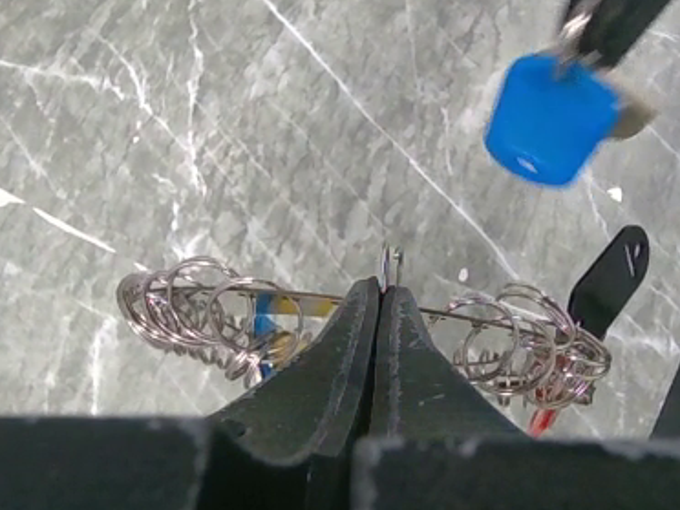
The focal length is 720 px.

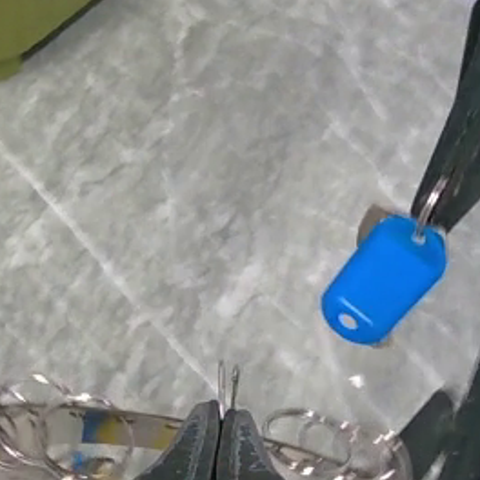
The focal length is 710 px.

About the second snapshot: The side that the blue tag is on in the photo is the right.
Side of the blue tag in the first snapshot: right.
